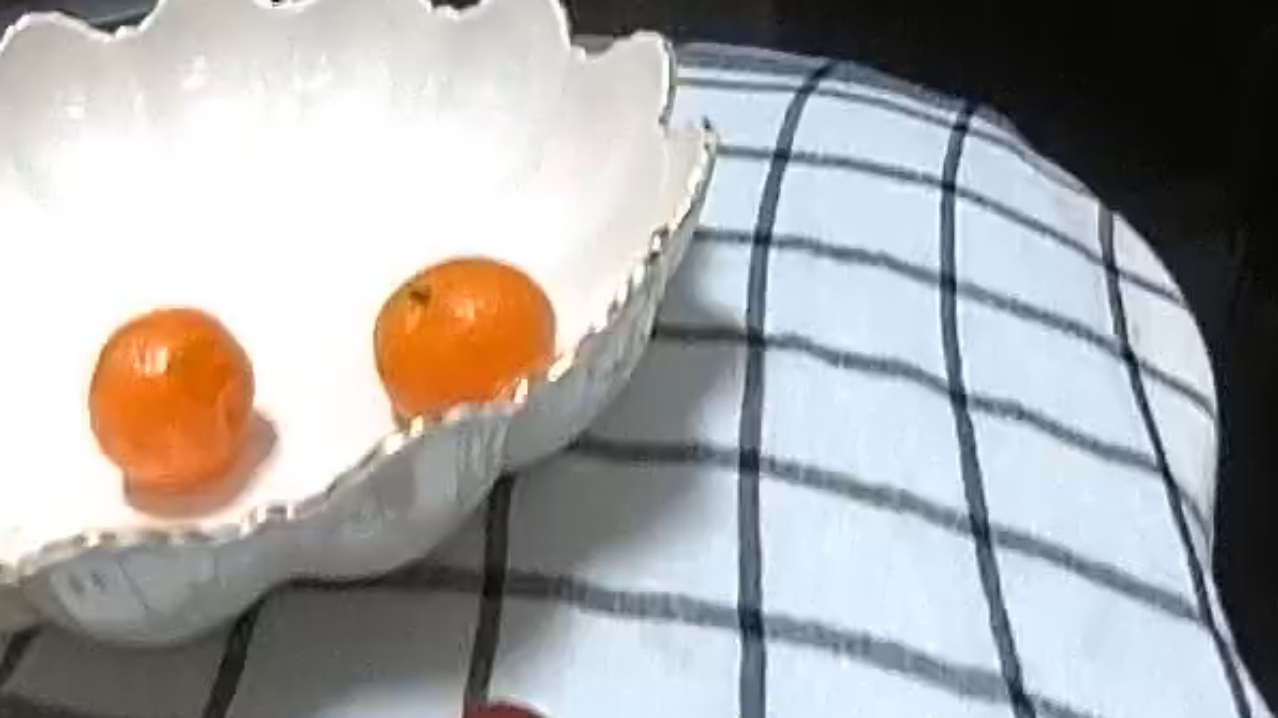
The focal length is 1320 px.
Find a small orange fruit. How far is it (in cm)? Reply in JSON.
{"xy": [466, 333], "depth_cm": 30.6}
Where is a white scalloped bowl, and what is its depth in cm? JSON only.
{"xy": [251, 157], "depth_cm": 41.3}
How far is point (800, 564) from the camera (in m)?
0.305
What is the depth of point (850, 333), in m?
0.373
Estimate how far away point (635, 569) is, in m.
0.304
